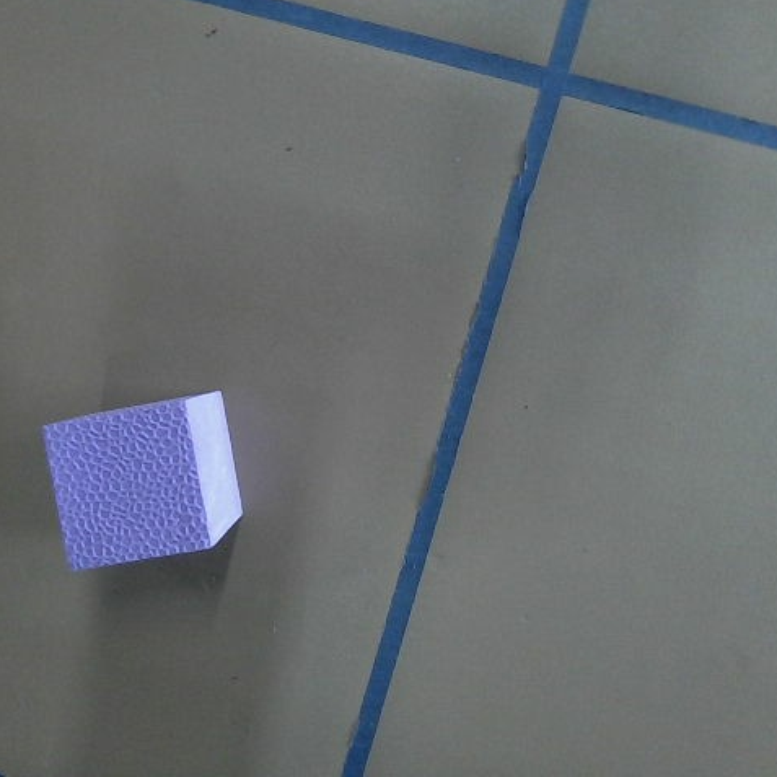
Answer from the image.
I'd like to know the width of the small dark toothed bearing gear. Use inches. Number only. small dark toothed bearing gear not visible
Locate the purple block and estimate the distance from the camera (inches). (137, 479), 11.8 inches
